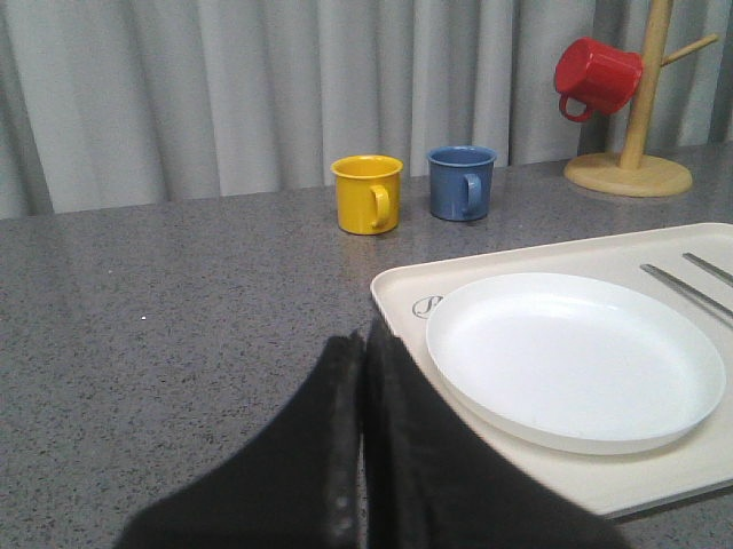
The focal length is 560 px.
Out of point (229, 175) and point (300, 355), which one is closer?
point (300, 355)

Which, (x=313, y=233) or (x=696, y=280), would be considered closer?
(x=696, y=280)

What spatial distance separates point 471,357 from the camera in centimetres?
39.8

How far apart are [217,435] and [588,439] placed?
212 mm

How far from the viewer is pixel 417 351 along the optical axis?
40.6 centimetres

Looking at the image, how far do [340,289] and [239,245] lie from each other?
5.99 inches

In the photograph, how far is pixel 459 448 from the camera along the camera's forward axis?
7.7 cm

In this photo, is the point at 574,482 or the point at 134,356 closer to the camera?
the point at 574,482

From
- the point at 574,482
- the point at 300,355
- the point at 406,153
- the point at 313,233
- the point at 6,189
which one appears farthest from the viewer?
the point at 406,153

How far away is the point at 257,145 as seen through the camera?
72.9 cm

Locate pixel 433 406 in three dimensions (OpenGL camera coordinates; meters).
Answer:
(0.010, -0.025, -0.090)

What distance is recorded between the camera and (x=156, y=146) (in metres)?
0.71

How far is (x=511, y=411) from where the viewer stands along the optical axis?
0.35 meters

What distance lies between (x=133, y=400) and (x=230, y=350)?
0.244ft

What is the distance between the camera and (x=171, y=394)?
0.38 m

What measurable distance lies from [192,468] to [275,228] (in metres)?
0.35

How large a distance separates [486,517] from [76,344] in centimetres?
44.5

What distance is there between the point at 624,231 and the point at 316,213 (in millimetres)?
342

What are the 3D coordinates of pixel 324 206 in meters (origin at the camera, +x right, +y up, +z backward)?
(-0.053, 0.053, -0.693)

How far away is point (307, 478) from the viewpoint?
6.7cm

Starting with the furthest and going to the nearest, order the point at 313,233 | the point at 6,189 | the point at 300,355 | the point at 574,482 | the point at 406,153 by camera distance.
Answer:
the point at 406,153 → the point at 6,189 → the point at 313,233 → the point at 300,355 → the point at 574,482

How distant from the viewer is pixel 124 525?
28.5 cm

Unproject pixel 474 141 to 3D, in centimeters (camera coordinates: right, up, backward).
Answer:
(15.3, 15.5, -80.5)
